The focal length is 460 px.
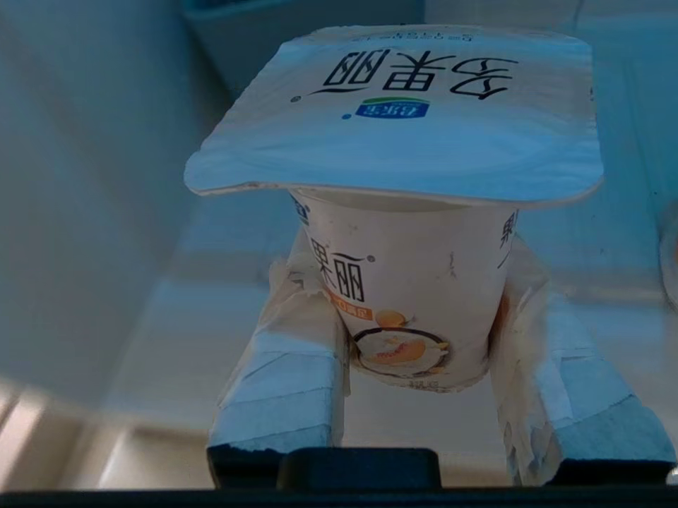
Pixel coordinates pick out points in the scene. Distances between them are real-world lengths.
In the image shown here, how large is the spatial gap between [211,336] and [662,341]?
0.161m

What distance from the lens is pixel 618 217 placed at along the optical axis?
0.562 ft

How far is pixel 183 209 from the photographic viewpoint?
0.673 feet

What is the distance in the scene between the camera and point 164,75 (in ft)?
0.593

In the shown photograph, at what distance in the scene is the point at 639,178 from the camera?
17.8 cm

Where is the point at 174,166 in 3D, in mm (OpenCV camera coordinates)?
(-67, -36, 195)

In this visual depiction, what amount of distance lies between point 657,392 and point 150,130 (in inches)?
7.86

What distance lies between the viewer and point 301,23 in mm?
159

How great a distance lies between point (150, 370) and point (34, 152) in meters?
0.084

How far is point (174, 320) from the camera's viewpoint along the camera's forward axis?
18.8cm

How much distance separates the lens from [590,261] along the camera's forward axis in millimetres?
165

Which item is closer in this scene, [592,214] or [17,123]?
[17,123]

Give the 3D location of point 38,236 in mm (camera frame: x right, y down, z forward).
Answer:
(-91, -5, 146)

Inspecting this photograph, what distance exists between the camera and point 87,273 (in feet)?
0.540
